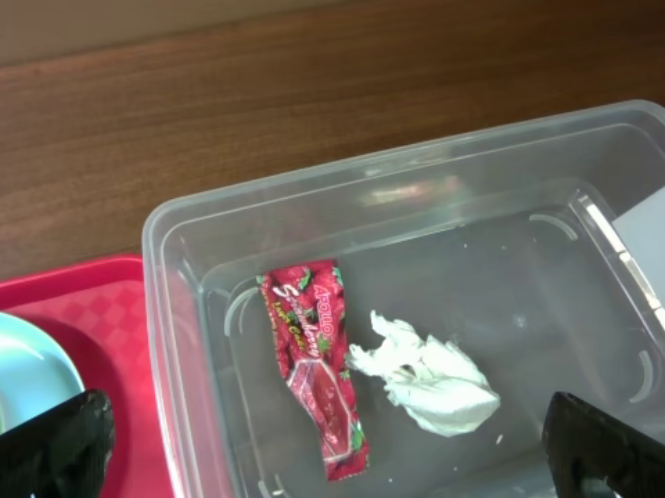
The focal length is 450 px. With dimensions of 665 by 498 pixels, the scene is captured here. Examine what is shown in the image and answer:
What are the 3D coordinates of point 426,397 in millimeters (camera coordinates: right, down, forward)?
(54, 85, 258)

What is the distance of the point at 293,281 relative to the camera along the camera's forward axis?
303 mm

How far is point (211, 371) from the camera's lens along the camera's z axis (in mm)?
284

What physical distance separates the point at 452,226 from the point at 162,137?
243 mm

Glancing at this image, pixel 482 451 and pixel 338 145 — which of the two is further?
pixel 338 145

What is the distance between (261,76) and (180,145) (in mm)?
100

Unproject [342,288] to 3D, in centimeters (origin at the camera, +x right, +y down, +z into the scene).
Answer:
(0.7, 2.8, 31.6)

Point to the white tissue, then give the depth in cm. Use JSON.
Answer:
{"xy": [430, 374], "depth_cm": 26.8}

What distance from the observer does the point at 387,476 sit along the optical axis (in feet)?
0.879

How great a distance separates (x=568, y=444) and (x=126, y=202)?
13.08 inches

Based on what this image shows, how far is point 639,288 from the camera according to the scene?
317 mm

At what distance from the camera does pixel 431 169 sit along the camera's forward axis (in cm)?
25.9

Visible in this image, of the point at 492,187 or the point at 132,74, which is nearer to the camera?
the point at 492,187

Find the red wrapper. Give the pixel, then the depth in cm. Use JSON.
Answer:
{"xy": [316, 352], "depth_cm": 28.4}

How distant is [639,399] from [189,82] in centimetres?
42.5

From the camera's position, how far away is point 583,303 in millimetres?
324

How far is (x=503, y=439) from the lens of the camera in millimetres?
282

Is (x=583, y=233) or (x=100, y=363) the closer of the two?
(x=100, y=363)

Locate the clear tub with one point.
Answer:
[444, 144]

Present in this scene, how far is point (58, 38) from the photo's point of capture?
1.286 feet
